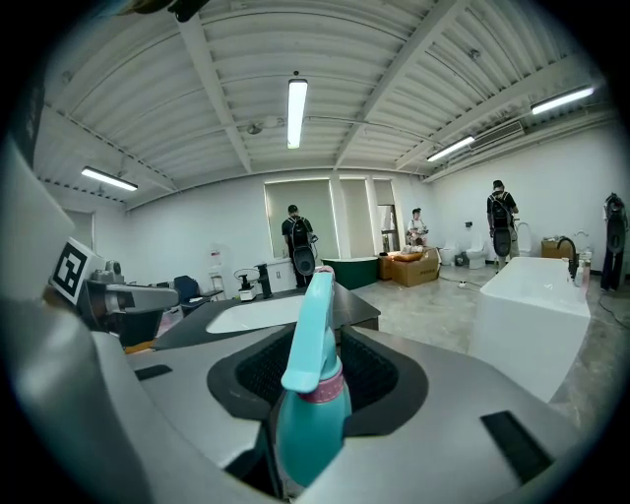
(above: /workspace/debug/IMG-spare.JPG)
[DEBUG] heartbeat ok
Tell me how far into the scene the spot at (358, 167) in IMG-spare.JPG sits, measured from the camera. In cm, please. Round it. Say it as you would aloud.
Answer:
three hundred thirty-nine centimetres
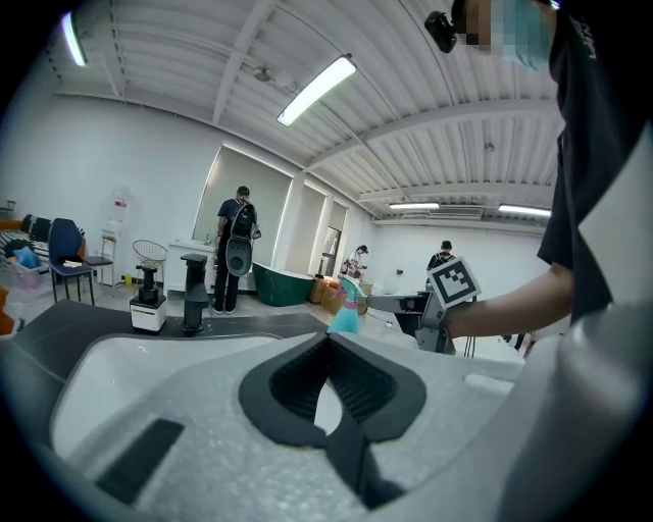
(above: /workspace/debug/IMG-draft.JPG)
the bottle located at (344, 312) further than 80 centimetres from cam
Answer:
no
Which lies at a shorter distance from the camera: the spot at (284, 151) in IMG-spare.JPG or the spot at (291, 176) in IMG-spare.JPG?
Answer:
the spot at (284, 151) in IMG-spare.JPG
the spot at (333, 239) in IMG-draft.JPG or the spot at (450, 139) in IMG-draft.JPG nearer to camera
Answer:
the spot at (450, 139) in IMG-draft.JPG
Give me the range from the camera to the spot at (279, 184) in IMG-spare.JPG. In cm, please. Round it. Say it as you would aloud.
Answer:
three hundred thirty-three centimetres
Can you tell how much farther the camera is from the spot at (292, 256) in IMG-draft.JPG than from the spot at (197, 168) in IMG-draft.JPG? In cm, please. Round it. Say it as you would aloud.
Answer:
one hundred sixty centimetres
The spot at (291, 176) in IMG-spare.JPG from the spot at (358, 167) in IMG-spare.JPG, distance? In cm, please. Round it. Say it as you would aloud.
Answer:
one hundred sixty-nine centimetres
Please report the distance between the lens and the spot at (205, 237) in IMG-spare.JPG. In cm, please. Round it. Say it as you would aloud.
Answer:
two hundred ninety centimetres
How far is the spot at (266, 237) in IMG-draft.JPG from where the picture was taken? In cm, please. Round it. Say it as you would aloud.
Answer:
three hundred four centimetres
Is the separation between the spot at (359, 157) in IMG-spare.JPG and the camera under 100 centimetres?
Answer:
no
